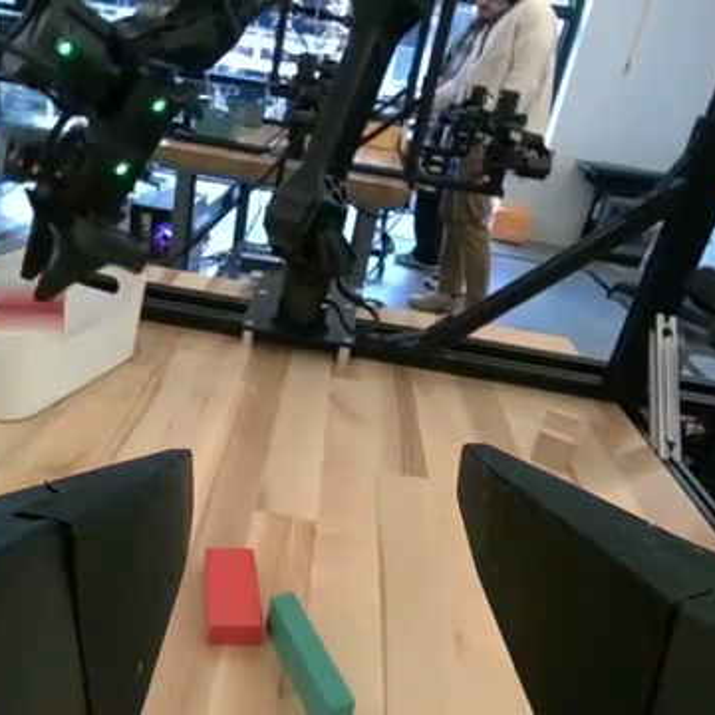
Which way do you shift the gripper sideways to widen the gap between it and the red block near <235, 612>?
a: left
b: right
=> b: right
What should the robot do to move the red block near <235, 612> to where the teal block near <314, 676> is? Give the distances along the camera's left/right, up/down and forward/back.
a: 4 centimeters to the left, then 2 centimeters down, then 4 centimeters back
b: 4 centimeters to the right, then 2 centimeters down, then 4 centimeters back
=> b: 4 centimeters to the right, then 2 centimeters down, then 4 centimeters back
